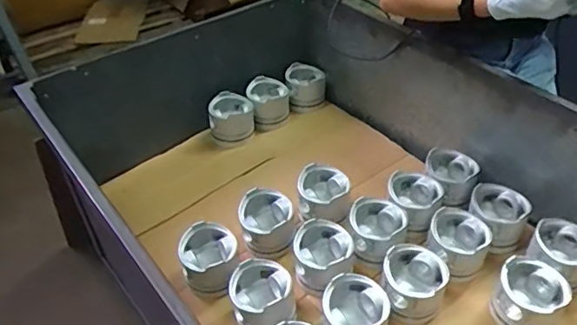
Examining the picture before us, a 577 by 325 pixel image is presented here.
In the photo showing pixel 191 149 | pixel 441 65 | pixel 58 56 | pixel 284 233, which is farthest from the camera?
pixel 58 56

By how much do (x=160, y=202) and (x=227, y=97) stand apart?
0.291 metres

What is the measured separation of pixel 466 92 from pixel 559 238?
0.333 meters

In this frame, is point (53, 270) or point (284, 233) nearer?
point (284, 233)

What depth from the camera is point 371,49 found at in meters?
1.154

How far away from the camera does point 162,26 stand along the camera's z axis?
7.659 ft

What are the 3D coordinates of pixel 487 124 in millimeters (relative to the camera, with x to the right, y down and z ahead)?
(401, -76, 1030)

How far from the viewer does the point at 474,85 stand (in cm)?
103.0

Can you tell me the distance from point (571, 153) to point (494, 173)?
0.185 meters

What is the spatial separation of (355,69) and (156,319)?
29.28 inches

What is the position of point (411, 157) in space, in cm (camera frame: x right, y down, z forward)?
(27.9, -1.1, 115.6)

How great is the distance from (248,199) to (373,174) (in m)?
0.313

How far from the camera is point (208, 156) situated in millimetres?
1182

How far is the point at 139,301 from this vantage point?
116.0 centimetres

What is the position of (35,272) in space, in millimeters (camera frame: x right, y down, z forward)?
(-712, 309, 1432)

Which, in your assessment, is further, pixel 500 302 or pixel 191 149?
pixel 191 149

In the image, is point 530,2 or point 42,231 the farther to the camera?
point 42,231

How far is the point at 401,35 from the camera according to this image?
3.593ft

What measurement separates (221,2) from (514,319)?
1.811 m

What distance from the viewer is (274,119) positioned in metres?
1.266

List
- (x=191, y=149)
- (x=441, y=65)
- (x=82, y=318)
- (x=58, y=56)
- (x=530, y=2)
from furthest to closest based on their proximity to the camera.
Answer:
(x=58, y=56) > (x=82, y=318) > (x=191, y=149) > (x=441, y=65) > (x=530, y=2)

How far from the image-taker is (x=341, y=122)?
4.228 feet

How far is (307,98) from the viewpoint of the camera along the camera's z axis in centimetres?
131.1
